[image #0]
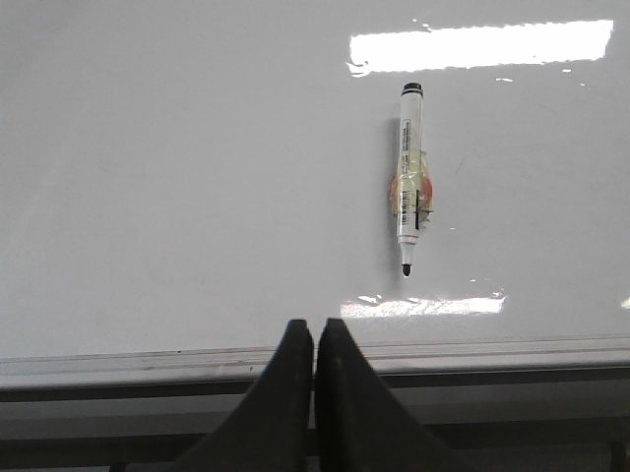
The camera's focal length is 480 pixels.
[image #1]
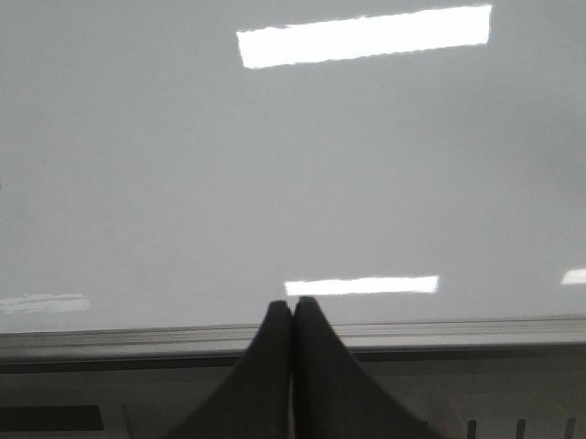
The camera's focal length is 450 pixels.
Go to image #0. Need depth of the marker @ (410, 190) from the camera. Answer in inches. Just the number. 13.0
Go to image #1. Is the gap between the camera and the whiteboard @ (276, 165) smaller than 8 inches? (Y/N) N
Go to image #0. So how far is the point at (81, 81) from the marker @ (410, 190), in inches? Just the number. 10.4
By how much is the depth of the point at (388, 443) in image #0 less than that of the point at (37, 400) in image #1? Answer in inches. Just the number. 12.3
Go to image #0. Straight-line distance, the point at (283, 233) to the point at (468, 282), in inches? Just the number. 5.3
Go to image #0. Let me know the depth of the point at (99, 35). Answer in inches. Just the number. 15.2
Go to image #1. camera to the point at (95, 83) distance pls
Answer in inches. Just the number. 14.2
